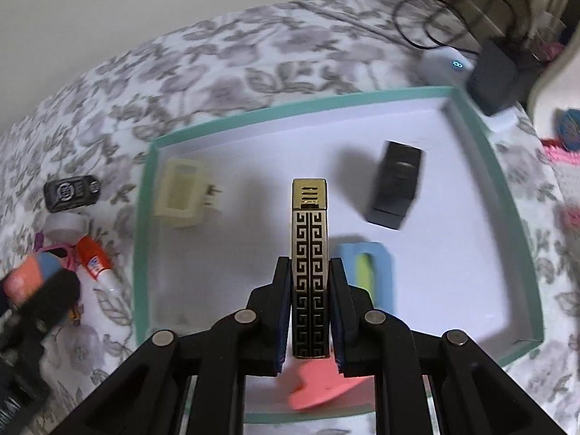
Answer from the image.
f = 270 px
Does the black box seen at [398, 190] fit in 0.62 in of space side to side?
no
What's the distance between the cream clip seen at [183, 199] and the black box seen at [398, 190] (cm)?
15.8 cm
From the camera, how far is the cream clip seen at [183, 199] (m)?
0.198 m
